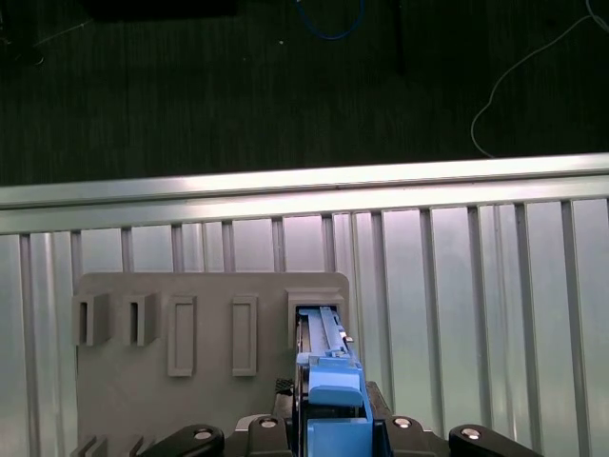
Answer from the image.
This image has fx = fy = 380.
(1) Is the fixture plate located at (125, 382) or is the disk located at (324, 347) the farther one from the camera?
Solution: fixture plate
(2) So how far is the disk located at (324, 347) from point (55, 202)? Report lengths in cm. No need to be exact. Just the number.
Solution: 25
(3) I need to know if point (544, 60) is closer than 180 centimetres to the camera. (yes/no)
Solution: yes
